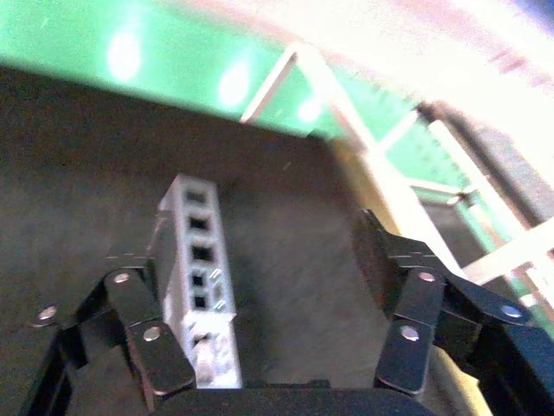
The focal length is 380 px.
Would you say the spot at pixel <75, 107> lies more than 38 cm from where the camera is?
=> Nope
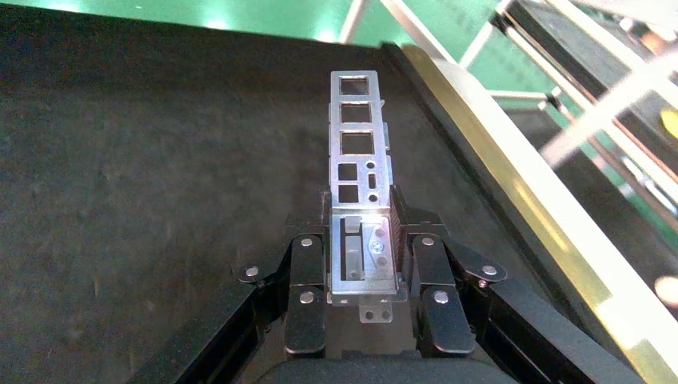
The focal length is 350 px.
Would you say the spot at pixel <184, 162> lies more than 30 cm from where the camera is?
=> Nope
